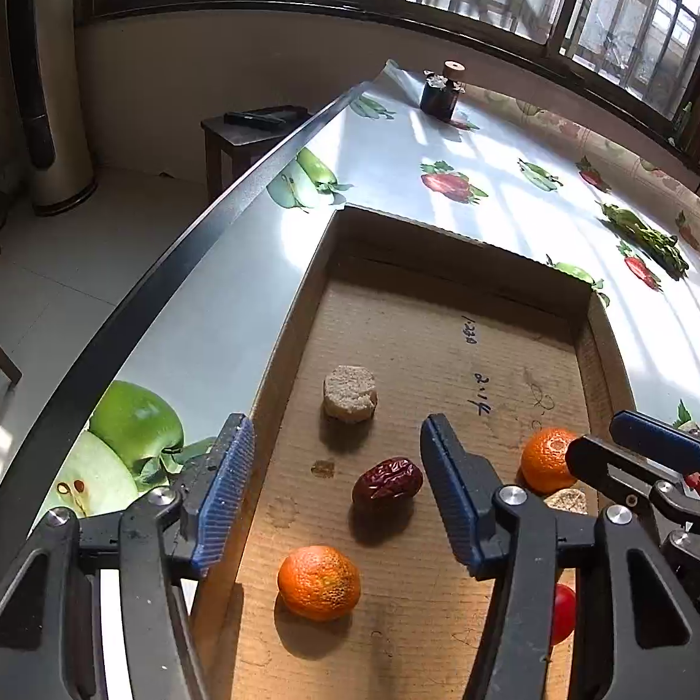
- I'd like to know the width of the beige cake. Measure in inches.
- Roughly 1.0 inches.
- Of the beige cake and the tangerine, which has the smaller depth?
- The tangerine.
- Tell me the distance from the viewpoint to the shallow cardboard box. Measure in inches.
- Roughly 9.6 inches.
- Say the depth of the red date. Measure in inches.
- Roughly 5.7 inches.
